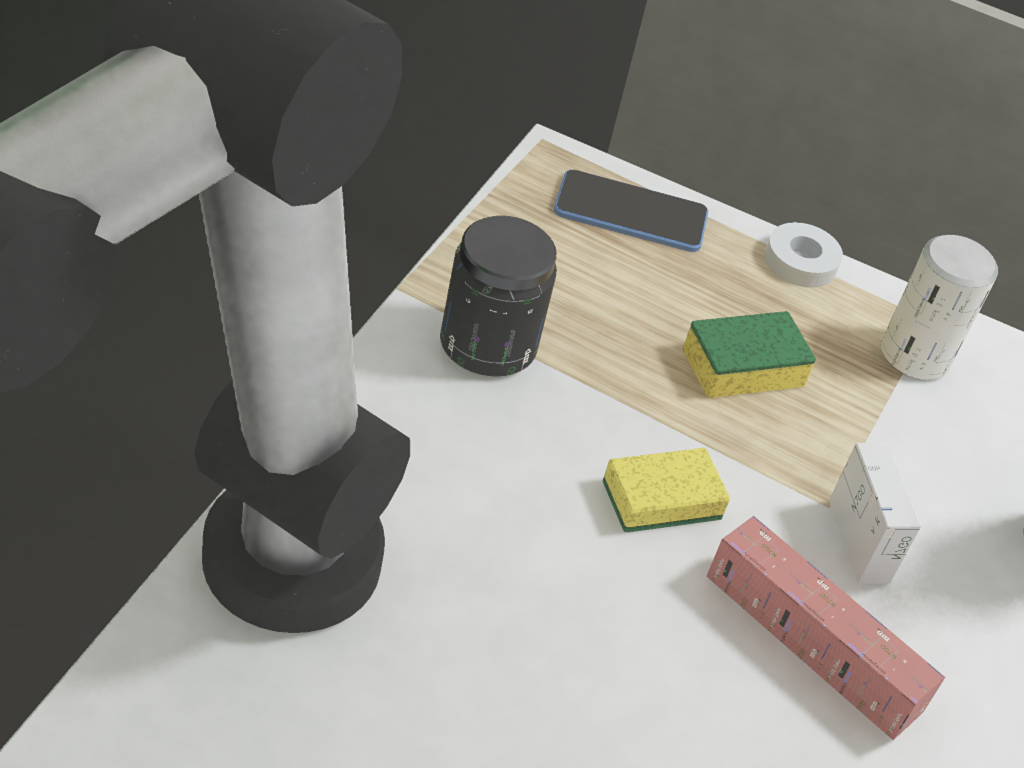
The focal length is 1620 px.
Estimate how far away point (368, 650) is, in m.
1.16
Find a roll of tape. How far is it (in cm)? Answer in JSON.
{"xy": [797, 264], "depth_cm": 151.1}
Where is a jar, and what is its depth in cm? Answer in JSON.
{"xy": [498, 295], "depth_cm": 129.8}
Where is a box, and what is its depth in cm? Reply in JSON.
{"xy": [824, 627], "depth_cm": 118.2}
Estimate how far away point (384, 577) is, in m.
1.21
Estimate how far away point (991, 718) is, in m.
1.21
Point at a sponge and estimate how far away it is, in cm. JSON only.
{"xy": [748, 354], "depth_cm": 138.9}
